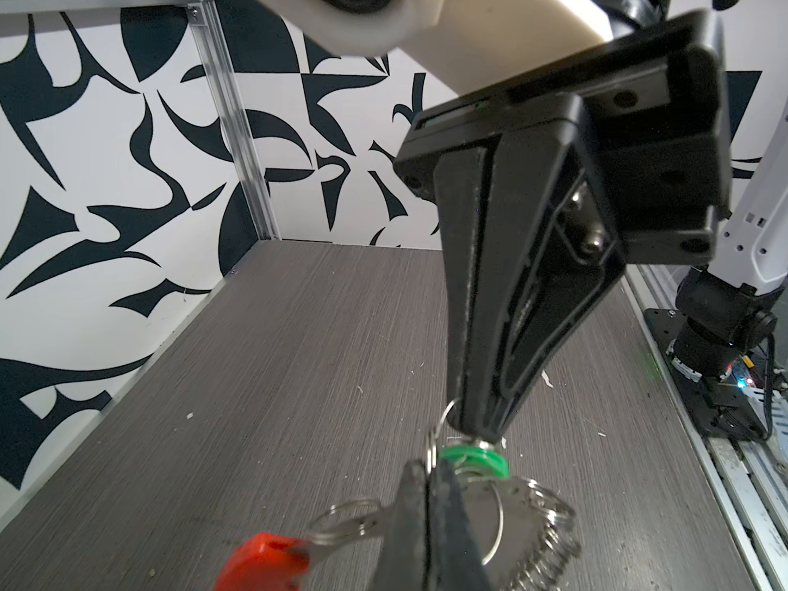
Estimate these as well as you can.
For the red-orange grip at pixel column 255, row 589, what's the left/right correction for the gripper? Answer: Left by 5.0 centimetres
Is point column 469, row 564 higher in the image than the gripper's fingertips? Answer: No
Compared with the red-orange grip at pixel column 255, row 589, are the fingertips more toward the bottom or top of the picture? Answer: Top
